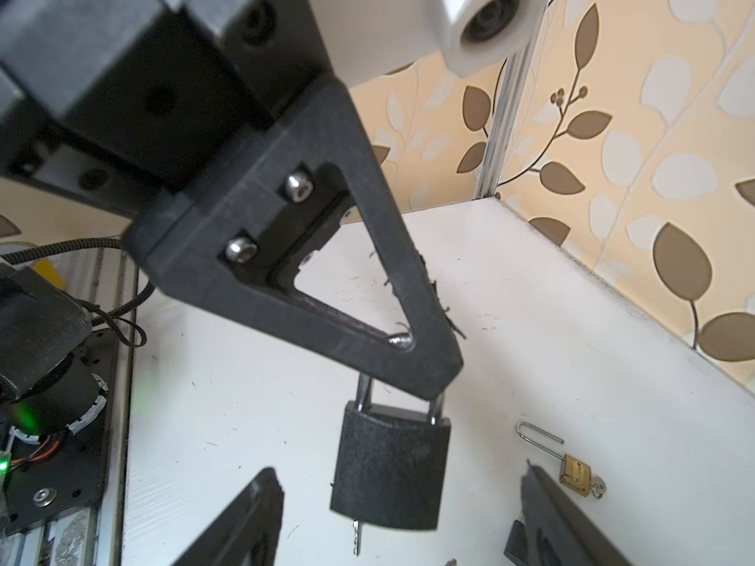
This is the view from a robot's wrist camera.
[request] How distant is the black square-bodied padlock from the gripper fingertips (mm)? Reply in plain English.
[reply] Roughly 5 mm.
